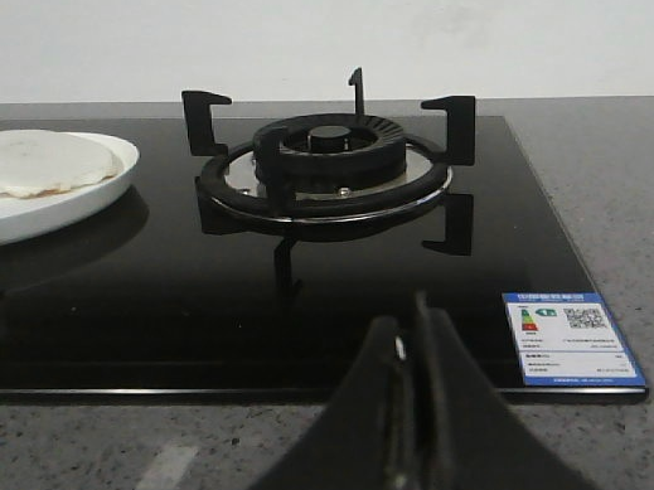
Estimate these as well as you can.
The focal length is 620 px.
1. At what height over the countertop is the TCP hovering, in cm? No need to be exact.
The tips are 9 cm up.
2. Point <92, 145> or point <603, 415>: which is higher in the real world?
Point <92, 145> is higher.
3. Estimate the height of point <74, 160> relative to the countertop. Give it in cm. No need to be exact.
Its height is 2 cm.
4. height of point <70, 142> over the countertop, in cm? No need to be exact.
Its height is 3 cm.
